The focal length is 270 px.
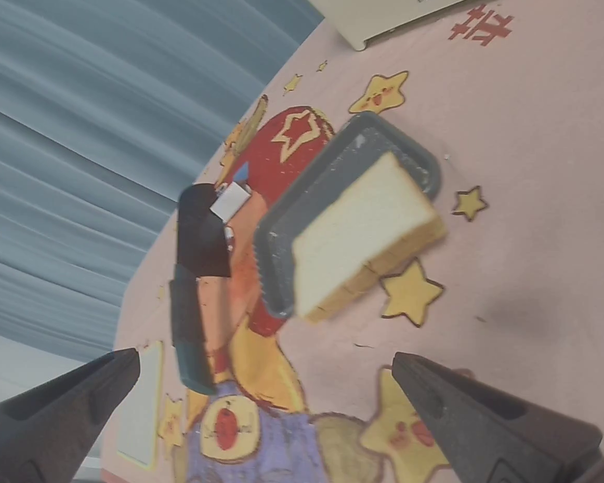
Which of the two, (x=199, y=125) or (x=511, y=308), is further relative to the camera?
(x=199, y=125)

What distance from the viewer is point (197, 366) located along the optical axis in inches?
7.62

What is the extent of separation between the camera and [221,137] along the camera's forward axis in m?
1.00

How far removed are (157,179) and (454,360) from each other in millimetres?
1186

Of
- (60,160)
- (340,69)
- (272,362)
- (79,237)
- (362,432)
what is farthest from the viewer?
(79,237)

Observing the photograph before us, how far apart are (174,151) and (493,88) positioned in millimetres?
1080

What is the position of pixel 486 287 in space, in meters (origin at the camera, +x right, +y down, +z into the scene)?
(0.087, 0.022, 0.115)

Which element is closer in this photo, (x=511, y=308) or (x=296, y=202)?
(x=511, y=308)

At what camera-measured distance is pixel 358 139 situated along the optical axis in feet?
0.69

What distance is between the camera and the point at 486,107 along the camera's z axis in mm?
138

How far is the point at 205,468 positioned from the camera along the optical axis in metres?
0.20

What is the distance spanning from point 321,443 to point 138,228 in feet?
4.55

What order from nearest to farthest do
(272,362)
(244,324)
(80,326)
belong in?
(272,362), (244,324), (80,326)

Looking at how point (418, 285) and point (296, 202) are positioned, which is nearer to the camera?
point (418, 285)

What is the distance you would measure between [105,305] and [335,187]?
2.20m

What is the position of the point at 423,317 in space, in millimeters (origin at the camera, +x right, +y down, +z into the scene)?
(63, 39, 133)

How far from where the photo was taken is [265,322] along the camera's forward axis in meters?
0.22

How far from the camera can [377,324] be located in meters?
0.15

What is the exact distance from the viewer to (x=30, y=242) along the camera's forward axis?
1116 millimetres

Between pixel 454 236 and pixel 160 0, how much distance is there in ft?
3.25

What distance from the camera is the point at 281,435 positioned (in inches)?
6.45

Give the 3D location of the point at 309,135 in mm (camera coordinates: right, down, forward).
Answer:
(9, -113, 276)

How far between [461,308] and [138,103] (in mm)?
1123
